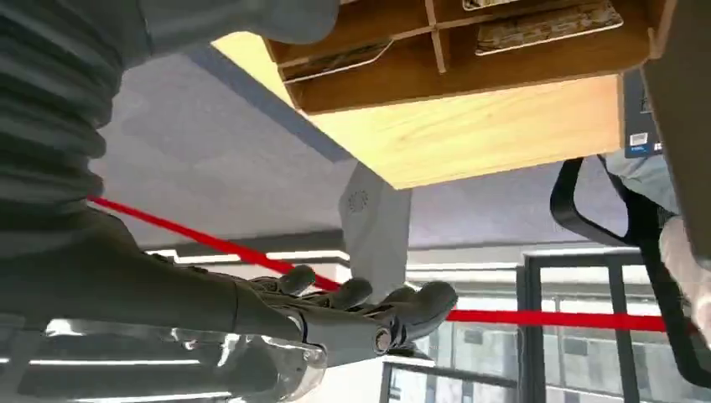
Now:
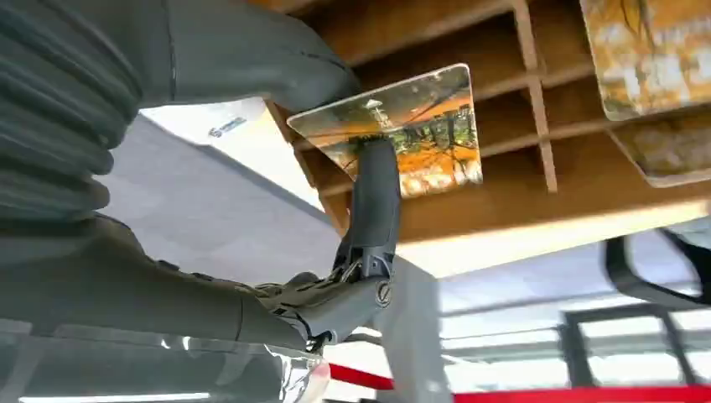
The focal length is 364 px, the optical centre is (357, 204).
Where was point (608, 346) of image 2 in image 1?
[561, 291]
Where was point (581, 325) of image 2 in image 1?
[541, 270]
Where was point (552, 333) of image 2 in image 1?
[512, 274]
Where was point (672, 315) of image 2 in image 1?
[624, 268]
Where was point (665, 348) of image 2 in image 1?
[611, 296]
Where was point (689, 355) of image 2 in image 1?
[630, 304]
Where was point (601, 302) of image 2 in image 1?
[561, 250]
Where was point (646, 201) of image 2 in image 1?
[500, 85]
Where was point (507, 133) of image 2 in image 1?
[410, 21]
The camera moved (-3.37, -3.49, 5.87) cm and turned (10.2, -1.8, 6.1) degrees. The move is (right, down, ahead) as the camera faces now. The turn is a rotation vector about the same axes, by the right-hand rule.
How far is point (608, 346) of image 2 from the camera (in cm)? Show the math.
Same point in image 1: (561, 291)
Lens distortion: small
With the camera's turn undone = (561, 291) rotated by (-10.2, 1.8, -6.1) degrees = (601, 340)
Disparity in x = 601 - 608 = -7 px, too small to triangulate
Estimated depth: about 254.3 cm
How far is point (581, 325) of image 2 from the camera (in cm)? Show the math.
Same point in image 1: (541, 270)
Lens distortion: small
With the camera's turn undone = (541, 270) rotated by (-10.2, 1.8, -6.1) degrees = (574, 319)
Disparity in x = 574 - 581 = -7 px, too small to triangulate
Estimated depth: about 268.3 cm
